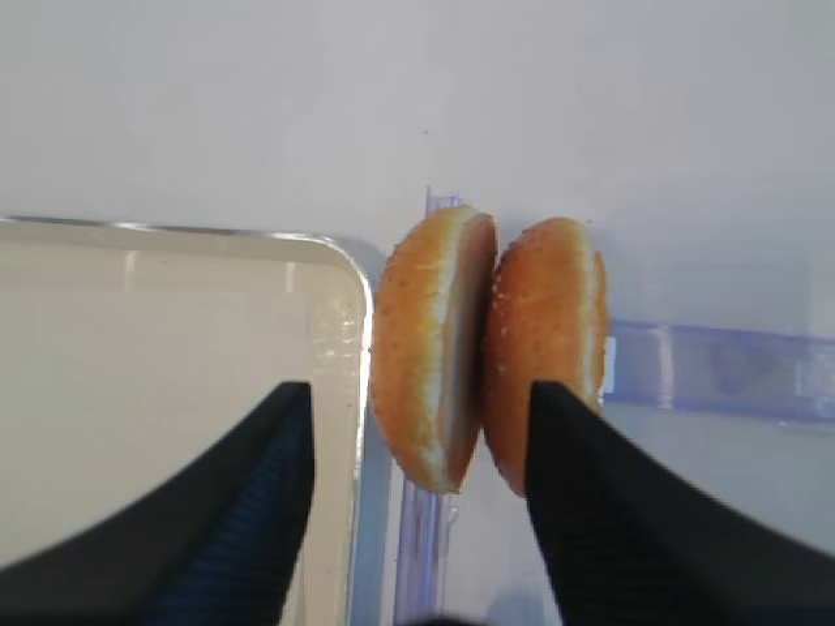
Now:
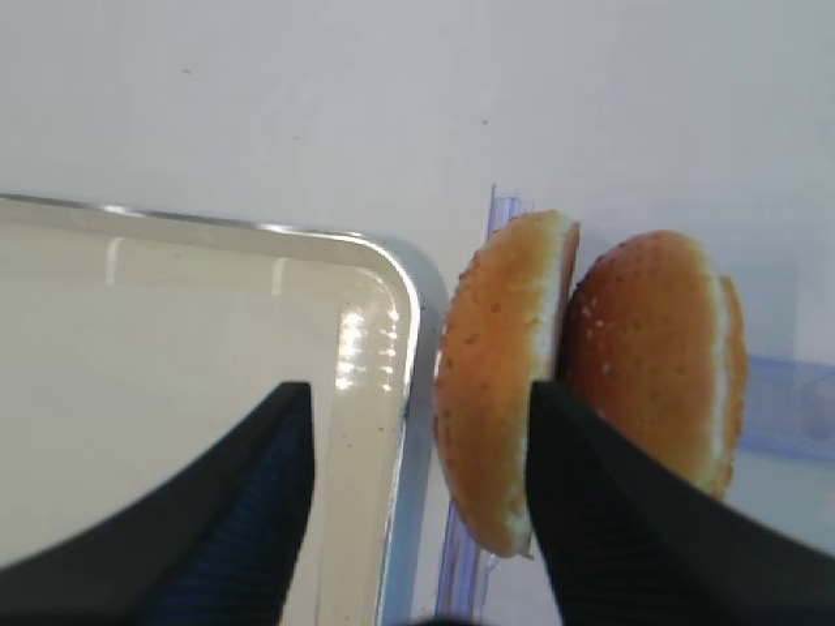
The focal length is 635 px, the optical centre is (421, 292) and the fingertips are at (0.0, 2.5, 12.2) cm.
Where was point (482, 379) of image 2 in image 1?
[393, 341]
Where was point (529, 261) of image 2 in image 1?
[431, 245]
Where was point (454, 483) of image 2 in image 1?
[381, 427]
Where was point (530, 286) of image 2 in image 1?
[431, 265]
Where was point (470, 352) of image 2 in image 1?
[386, 322]
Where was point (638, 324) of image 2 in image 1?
[526, 293]
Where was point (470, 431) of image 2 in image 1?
[387, 383]
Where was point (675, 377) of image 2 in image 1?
[552, 333]
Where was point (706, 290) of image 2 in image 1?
[578, 262]
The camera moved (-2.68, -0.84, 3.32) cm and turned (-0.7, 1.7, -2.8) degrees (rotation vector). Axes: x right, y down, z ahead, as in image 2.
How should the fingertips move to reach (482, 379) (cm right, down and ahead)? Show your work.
In image 1: (393, 341)
Lens distortion: small
With the camera's turn undone = (393, 341) rotated by (0.7, -1.7, 2.8) degrees = (372, 331)
Shift in x = 372 - 482 = -110 px
Pixels from centre = 372 - 421 = -49 px
Depth = (focal length * move right - pixels from centre * move ahead) / shift = (635 * (-2.68) - (-49) * 3.32) / (-110) = (-1701.8 - (-162.68)) / (-110) = -1539.12 / (-110) = 14.0 cm
Right of the camera = (x - centre x) * depth / focal length = (482 - 421) * 14.0 / 635 = 1.3 cm
Down from the camera = (y - centre y) * depth / focal length = (379 - 292) * 14.0 / 635 = 1.9 cm
Offset = (right, down, depth) - fingertips = (1.3, 1.9, 14.0) - (0.0, 2.5, 12.2) = (1.3, -0.6, 1.8) cm
Would closing now pinch that exact spot? no
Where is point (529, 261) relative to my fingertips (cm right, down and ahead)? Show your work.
In image 1: (431, 245)
Lens distortion: small
With the camera's turn undone = (431, 245) rotated by (0.7, -1.7, 2.8) degrees = (415, 237)
Shift in x = 415 - 529 = -114 px
Pixels from centre = 415 - 421 = -6 px
Depth = (focal length * move right - pixels from centre * move ahead) / shift = (635 * (-2.68) - (-6) * 3.32) / (-114) = (-1701.8 - (-19.92)) / (-114) = -1681.88 / (-114) = 14.8 cm
Right of the camera = (x - centre x) * depth / focal length = (529 - 421) * 14.8 / 635 = 2.5 cm
Down from the camera = (y - centre y) * depth / focal length = (261 - 292) * 14.8 / 635 = -0.7 cm
Offset = (right, down, depth) - fingertips = (2.5, -0.7, 14.8) - (0.0, 2.5, 12.2) = (2.5, -3.2, 2.6) cm
Would closing now pinch that exact spot? no
